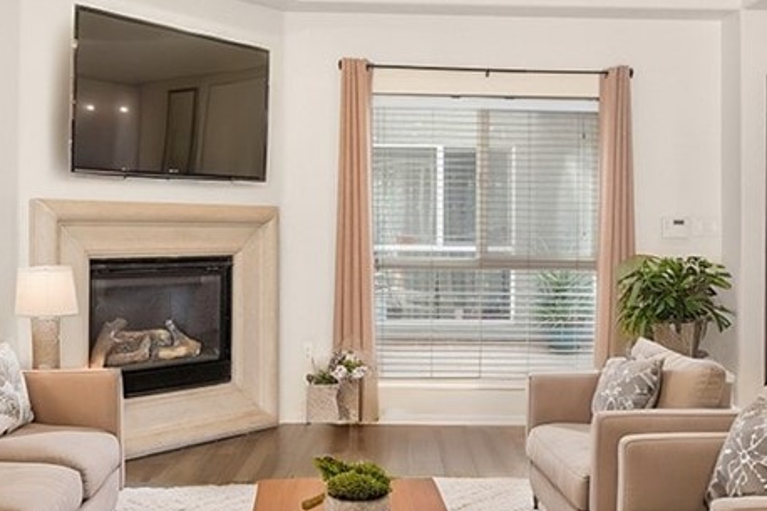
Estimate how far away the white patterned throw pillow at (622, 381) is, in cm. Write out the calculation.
Opposite edges: (595, 386), (660, 386)
True span: about 27.2 cm
Apparent span = 660 - 595 = 65 px
Focal length: about 850 px
Depth = focal length * true span / apparent span = 850 * 27.2 / 65 = 355.7 cm
